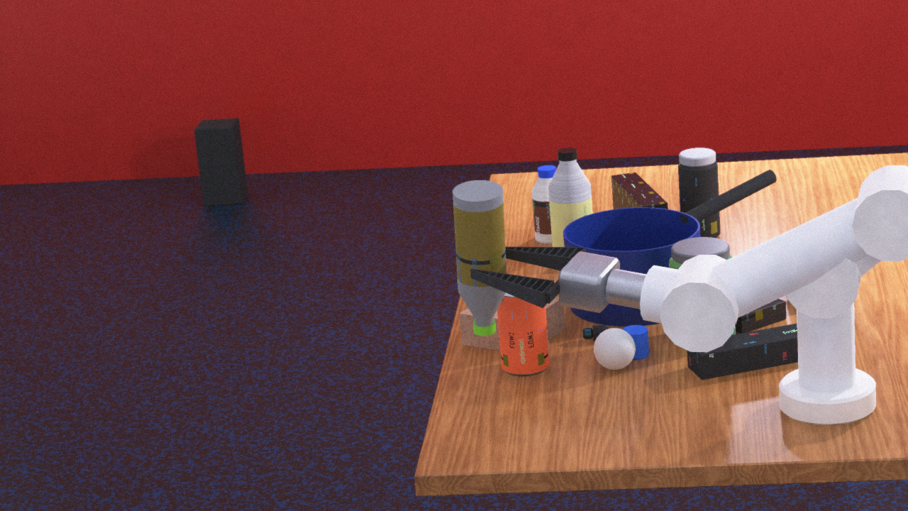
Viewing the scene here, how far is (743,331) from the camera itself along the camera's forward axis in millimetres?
2851

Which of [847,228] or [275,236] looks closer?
[847,228]

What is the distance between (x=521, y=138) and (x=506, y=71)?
0.204m

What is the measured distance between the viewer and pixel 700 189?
3.198 metres

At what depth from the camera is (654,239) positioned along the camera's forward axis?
3.064 metres

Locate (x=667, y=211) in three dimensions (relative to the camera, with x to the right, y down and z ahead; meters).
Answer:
(0.319, -0.066, 3.038)

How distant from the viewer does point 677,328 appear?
248.2cm

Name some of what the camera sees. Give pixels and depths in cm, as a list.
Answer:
- can (522,337): 274.9 cm
- bottle (479,248): 260.1 cm

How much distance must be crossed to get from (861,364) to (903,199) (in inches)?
14.17

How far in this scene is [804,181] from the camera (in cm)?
348.8

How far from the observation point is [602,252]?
288.6 centimetres

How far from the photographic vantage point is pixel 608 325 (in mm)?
2925

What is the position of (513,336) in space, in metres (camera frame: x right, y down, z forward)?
(0.081, 0.110, 2.751)

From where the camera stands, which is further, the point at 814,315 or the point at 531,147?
the point at 531,147

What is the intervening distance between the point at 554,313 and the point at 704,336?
448 millimetres

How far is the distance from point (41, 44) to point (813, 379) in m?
3.838

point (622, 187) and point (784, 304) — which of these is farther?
point (622, 187)

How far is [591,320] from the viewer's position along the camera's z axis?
2.942 metres
